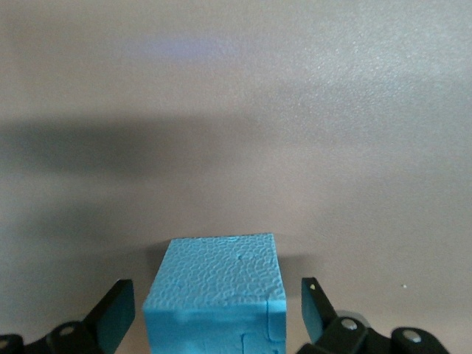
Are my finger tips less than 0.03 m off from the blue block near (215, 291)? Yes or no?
No.
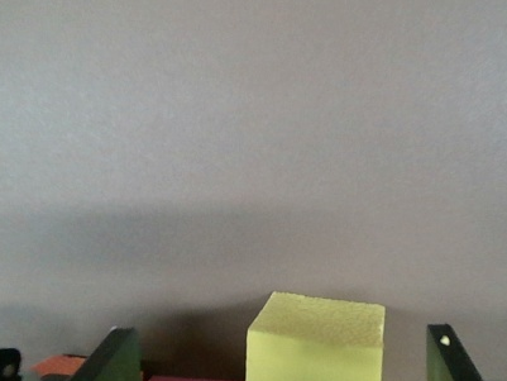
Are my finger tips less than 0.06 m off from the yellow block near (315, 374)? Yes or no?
Yes.
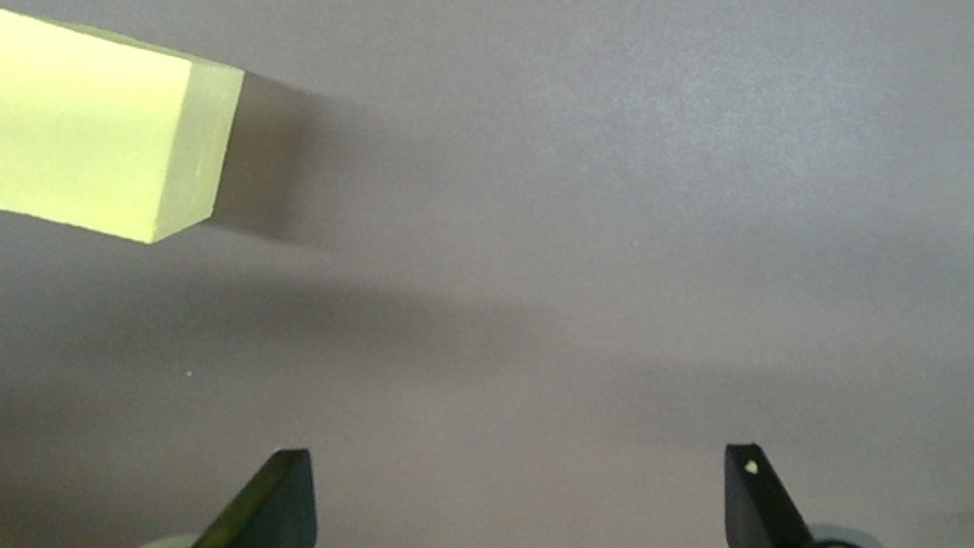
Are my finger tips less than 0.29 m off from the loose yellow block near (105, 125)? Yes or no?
Yes.
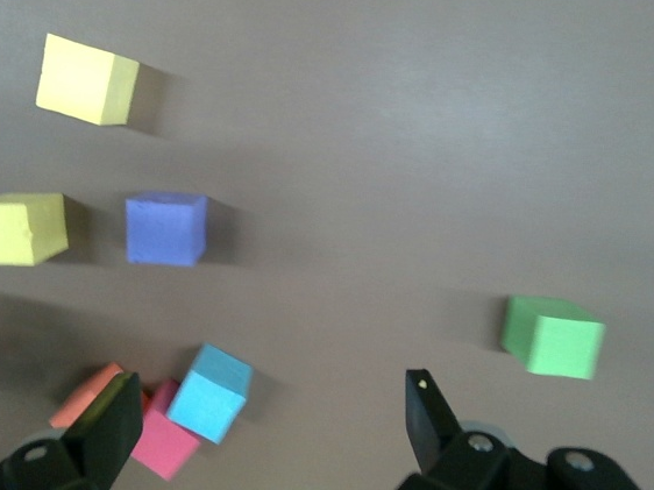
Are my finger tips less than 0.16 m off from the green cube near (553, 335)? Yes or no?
No.
